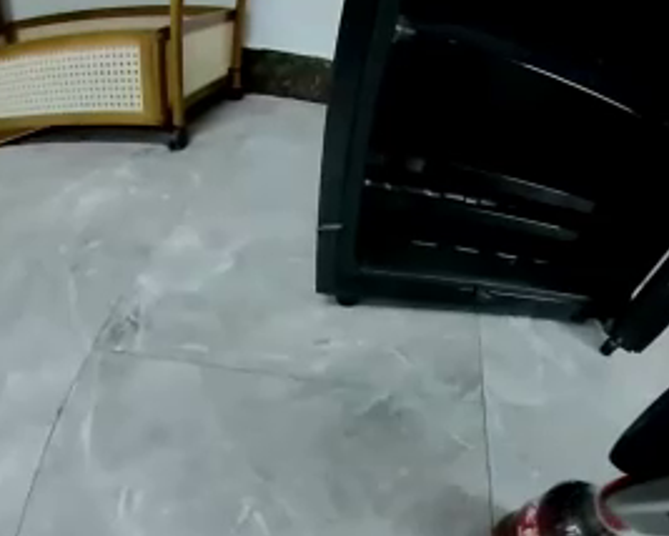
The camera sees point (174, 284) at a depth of 45.7 cm.
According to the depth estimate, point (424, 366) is 37.8 cm from the camera.
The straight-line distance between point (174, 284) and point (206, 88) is 50.0 cm.
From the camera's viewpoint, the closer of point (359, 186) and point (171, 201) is point (359, 186).
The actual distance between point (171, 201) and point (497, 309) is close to 47.1 cm.
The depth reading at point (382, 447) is 31.1 cm.
